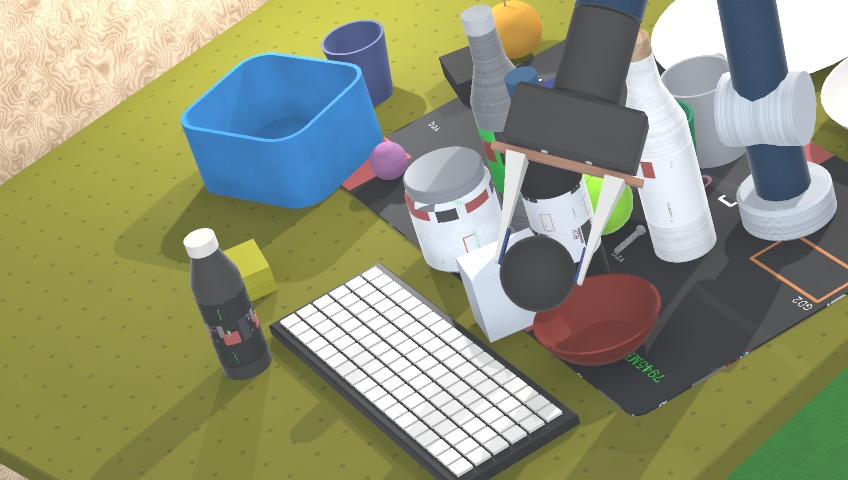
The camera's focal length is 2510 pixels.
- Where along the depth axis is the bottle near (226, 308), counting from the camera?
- 235 cm
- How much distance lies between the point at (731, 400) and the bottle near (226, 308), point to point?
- 49 cm
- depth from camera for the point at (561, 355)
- 224 cm
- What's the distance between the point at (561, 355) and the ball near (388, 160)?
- 43 cm
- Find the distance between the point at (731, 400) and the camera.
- 217 cm
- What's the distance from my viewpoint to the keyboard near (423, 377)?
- 229 cm
